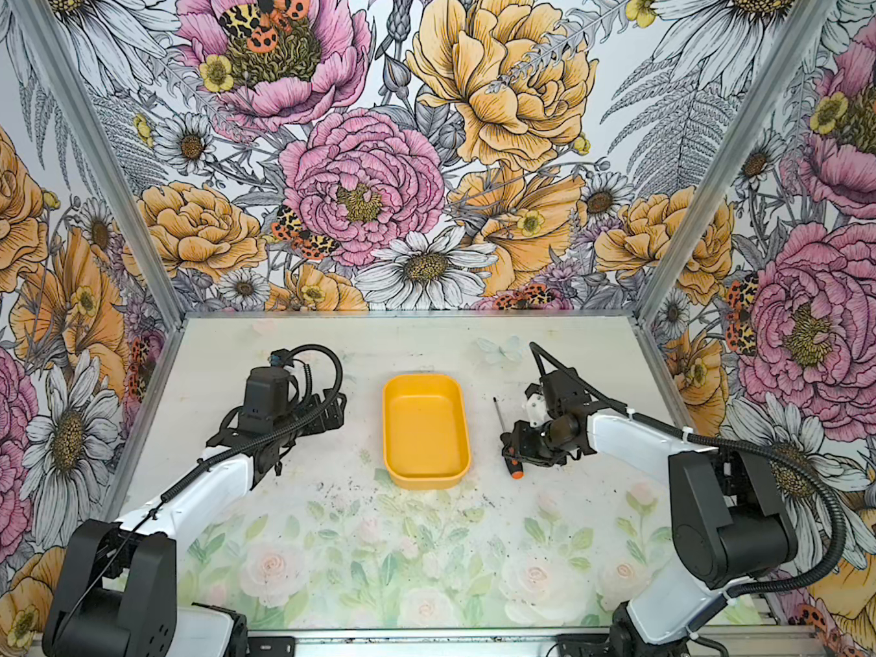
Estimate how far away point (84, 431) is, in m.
0.912
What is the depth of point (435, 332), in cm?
121.9
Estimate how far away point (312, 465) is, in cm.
97.5
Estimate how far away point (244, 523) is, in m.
0.901
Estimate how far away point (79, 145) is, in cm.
89.7
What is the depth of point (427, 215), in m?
1.067
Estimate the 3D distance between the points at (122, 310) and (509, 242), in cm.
86.2
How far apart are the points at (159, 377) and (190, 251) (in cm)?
30.9
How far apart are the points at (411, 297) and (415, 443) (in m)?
0.408
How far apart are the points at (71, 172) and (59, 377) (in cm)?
37.0
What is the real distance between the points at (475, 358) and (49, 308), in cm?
84.8
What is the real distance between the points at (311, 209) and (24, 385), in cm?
61.0
